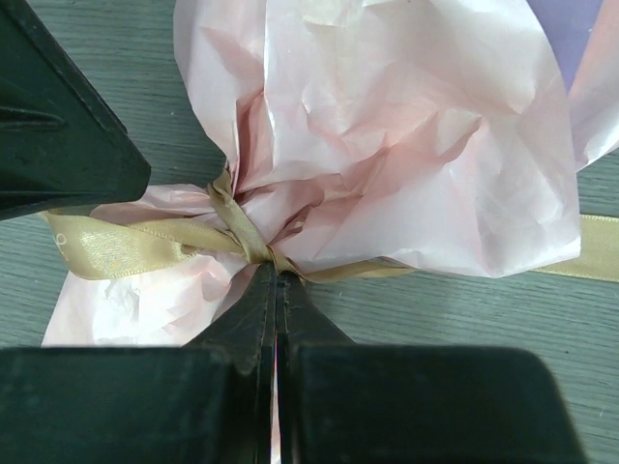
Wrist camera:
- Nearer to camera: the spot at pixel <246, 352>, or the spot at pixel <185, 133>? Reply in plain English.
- The spot at pixel <246, 352> is nearer the lens.
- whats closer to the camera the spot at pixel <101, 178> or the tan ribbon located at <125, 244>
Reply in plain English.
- The spot at pixel <101, 178> sits closer.
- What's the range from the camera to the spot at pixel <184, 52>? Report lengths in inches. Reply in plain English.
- Somewhere near 5.9 in.
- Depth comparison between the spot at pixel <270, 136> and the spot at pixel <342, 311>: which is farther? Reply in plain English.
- The spot at pixel <342, 311> is farther.
